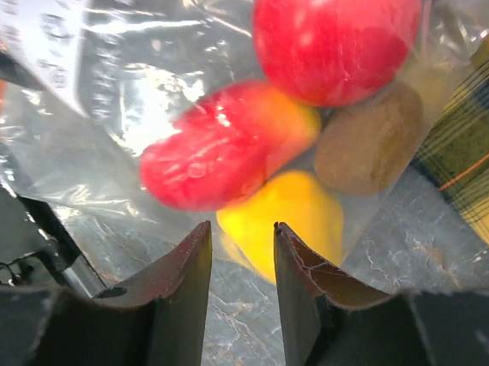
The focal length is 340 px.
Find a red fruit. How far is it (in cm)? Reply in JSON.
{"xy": [333, 41], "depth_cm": 14.5}
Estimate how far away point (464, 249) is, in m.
0.256
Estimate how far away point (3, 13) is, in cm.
13.5
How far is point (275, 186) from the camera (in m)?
0.203
